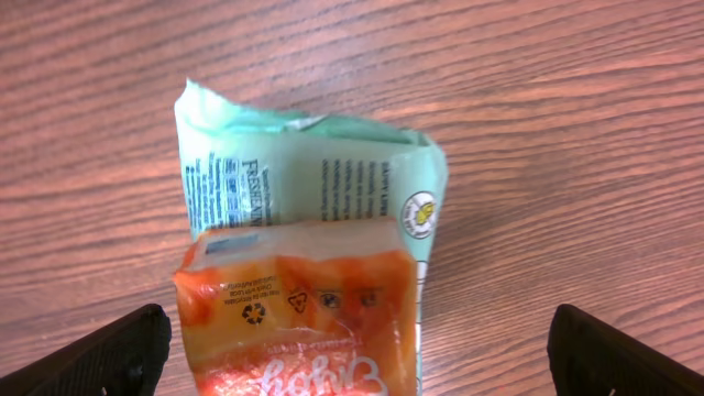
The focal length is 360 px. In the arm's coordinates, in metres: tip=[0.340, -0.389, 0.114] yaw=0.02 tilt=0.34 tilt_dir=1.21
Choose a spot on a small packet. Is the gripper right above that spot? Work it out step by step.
Small packet: pixel (297, 290)
Where the gripper would land: (349, 325)
Offset right in the picture ≈ -0.014 m
Offset up in the picture ≈ 0.016 m
Picture right, in the arm's axes = (cos(yaw), sin(yaw)) = (cos(0.02), sin(0.02)) = (1.000, 0.020)
Picture up, in the arm's axes = (-sin(yaw), cos(yaw)) = (-0.020, 1.000)
Move = offset right × picture right + offset up × picture up = -0.014 × (1.000, 0.020) + 0.016 × (-0.020, 1.000) = (-0.014, 0.016) m
Goal = tip + move = (0.340, -0.389) + (-0.014, 0.016) = (0.326, -0.373) m
Distance to move = √((-0.014)² + 0.016²) = 0.021 m
Lined up (within 0.02 m)? 0.021 ≥ 0.02, so no
